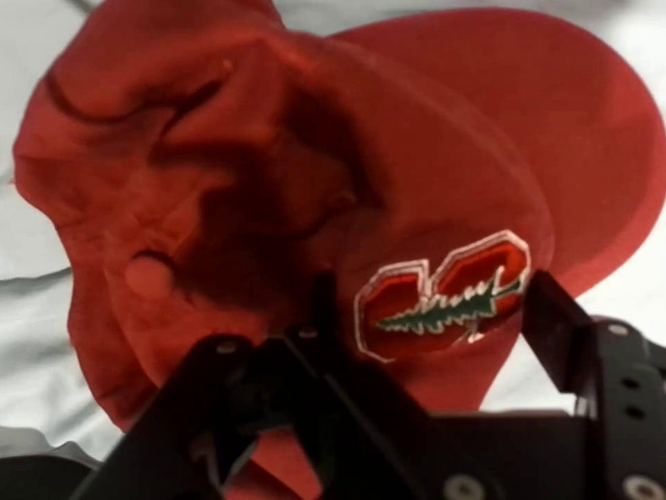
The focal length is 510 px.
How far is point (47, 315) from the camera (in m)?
0.227
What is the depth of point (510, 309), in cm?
15.2
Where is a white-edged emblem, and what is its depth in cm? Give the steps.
Position in the image: (427, 341)
Edges: (355, 326), (531, 273)
Apparent size = √((531 - 355)² + (326 - 273)²) = 184 px
Real size ≈ 5.5 cm
Distance = focal length × real size / apparent size = 510 × 5.5 / 184 = 15.2 cm
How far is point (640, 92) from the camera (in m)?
0.180
